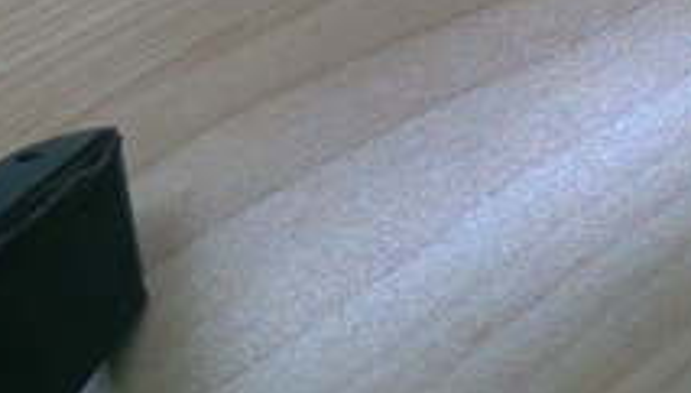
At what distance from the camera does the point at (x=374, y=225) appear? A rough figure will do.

~0.10 metres.

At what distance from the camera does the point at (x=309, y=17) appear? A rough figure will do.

~0.11 metres.

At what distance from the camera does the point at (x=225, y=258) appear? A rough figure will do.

~0.10 metres.

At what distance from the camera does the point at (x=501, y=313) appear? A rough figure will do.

~0.09 metres.

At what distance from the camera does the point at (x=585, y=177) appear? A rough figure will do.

~0.10 metres.

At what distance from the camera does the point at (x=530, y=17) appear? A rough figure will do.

~0.11 metres.

